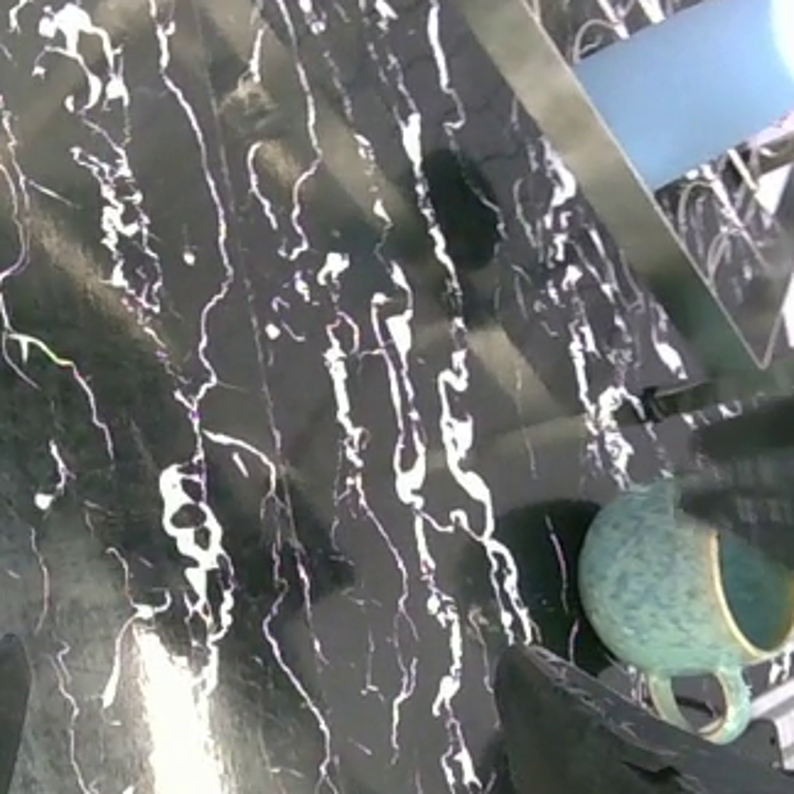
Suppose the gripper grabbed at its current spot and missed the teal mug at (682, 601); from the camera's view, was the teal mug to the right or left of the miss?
Right
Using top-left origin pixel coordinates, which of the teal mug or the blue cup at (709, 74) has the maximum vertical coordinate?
The teal mug
